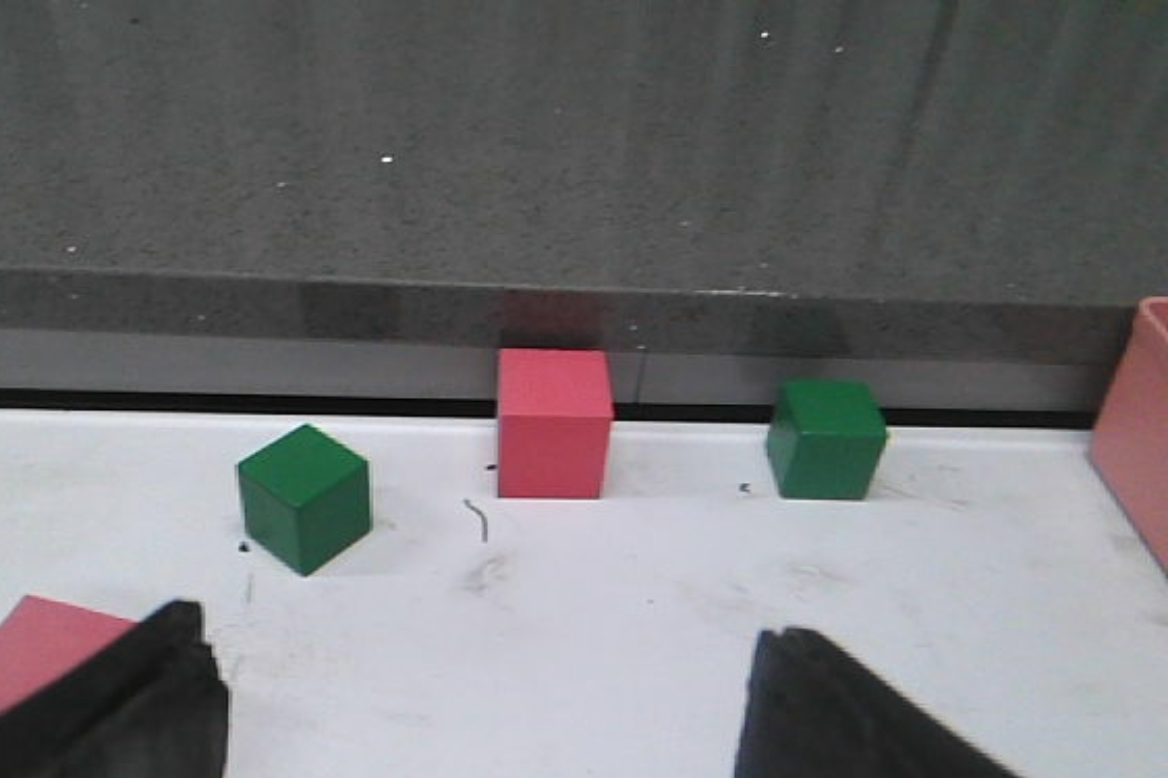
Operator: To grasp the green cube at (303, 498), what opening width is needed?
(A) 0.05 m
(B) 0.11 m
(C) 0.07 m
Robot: C
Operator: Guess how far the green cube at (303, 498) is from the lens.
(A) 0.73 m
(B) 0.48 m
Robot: B
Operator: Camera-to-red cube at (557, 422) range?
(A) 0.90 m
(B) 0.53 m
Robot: B
